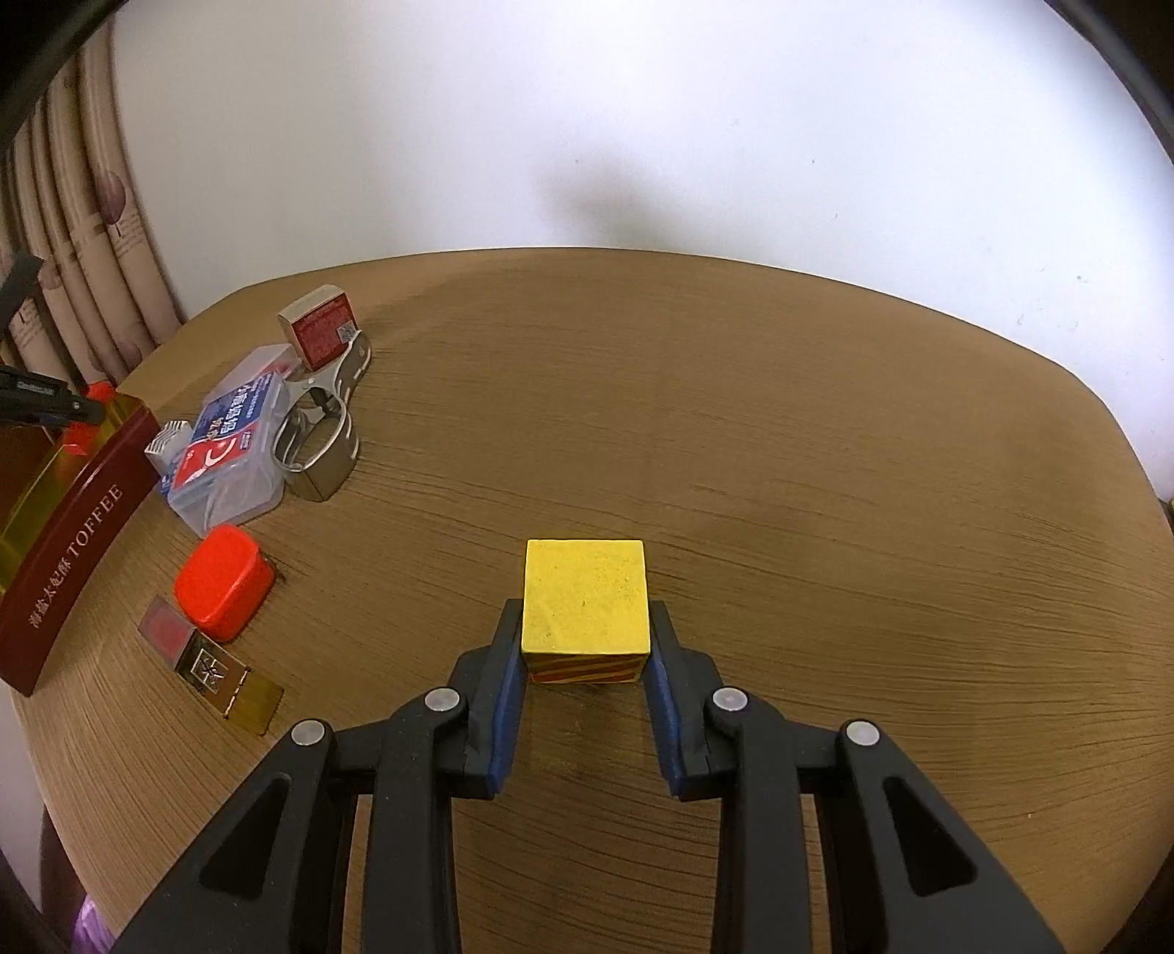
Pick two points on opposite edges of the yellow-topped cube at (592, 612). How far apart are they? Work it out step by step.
Actual size ≈ 2.9 cm
Edges: (522, 612), (649, 612)
Size in the image = 649 − 522 = 127 px
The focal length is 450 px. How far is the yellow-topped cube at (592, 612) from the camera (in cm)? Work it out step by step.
Depth = focal length × actual size ÷ size in the image = 450 × 2.9 ÷ 127 = 10.3 cm
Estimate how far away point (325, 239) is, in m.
0.43
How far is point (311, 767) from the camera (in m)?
0.05
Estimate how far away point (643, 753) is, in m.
0.11
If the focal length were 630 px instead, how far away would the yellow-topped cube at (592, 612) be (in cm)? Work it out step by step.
Depth = focal length × actual size ÷ size in the image = 630 × 2.9 ÷ 127 = 14.4 cm
